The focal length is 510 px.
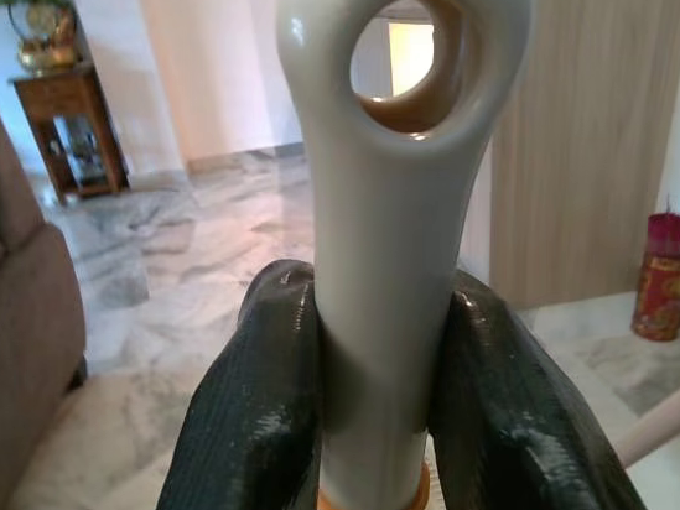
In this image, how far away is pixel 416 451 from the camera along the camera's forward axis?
0.302 ft

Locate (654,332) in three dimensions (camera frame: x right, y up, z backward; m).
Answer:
(0.731, -0.180, -1.171)

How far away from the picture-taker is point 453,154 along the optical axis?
0.061 m

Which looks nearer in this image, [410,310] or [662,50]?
[410,310]

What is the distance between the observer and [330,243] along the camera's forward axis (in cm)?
6.9

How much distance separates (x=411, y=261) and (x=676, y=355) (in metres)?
1.322

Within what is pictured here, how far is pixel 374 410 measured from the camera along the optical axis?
0.259 ft

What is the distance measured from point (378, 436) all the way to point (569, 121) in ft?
3.936

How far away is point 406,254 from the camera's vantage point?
0.065 m

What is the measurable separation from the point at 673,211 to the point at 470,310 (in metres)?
1.359

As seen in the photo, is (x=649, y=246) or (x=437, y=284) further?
(x=649, y=246)

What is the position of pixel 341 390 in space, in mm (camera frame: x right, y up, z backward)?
(0, -20, -76)

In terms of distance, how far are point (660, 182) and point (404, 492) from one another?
1.373 meters

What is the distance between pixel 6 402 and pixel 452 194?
1.073 metres

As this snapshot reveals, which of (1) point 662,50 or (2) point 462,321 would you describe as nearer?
(2) point 462,321

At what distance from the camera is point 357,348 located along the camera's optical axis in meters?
0.072

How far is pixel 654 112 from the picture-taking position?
1130 mm

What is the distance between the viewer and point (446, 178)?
0.062 metres

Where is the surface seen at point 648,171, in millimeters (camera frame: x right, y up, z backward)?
(736, 200, -1198)

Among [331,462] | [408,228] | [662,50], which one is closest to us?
[408,228]

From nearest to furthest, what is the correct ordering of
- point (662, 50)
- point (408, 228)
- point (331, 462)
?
1. point (408, 228)
2. point (331, 462)
3. point (662, 50)

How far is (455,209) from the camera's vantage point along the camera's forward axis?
6.6 centimetres

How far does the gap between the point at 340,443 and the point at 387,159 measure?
48mm
